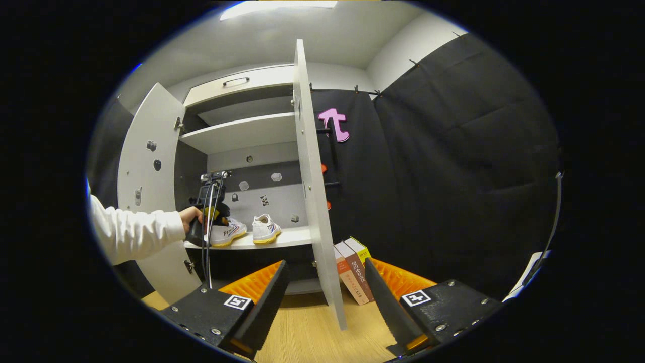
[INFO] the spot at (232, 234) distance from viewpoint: 41.0 cm.
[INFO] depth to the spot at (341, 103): 106.5 cm.
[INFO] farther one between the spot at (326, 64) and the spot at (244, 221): The spot at (326, 64).
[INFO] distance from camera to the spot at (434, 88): 63.5 cm.
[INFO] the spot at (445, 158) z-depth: 69.3 cm.
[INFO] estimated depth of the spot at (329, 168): 96.7 cm.
